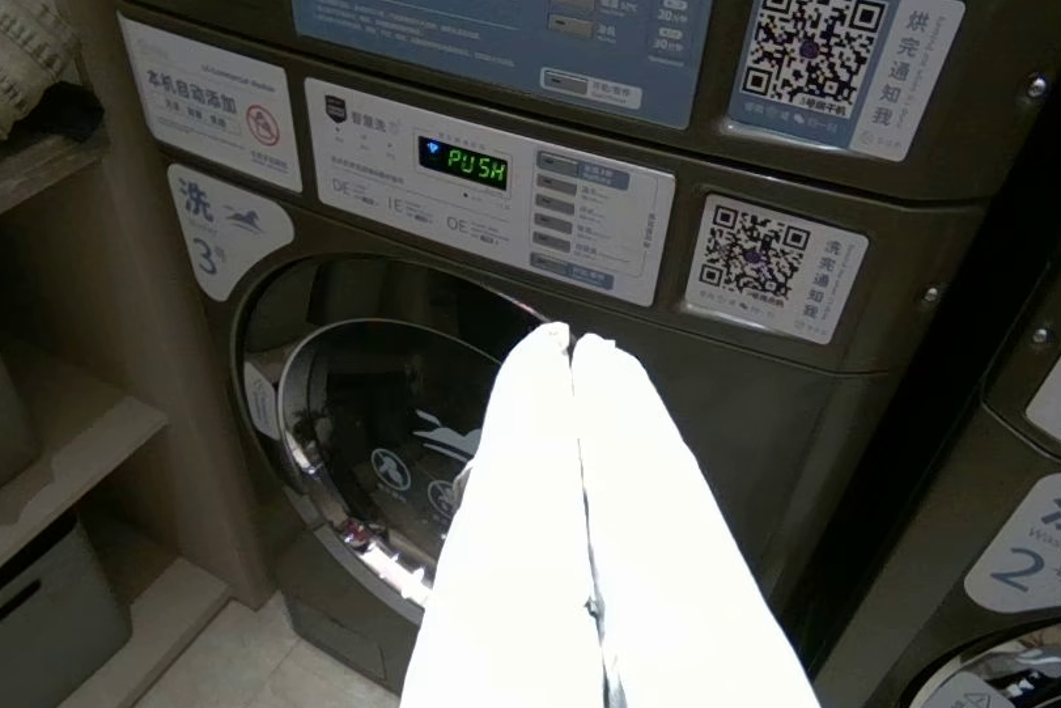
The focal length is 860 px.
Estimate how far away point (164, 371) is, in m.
1.067
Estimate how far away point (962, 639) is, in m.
0.673
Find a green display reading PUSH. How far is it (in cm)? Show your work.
Location: (475, 166)
Endpoints: (418, 150), (506, 176)
Apparent size = sqrt((506 - 418)**2 + (176 - 150)**2) = 92 px
True size ~ 6.8 cm
Distance from the camera = focal length * true size / apparent size = 860 * 6.8 / 92 = 63.6 cm
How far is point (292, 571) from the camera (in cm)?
124.1
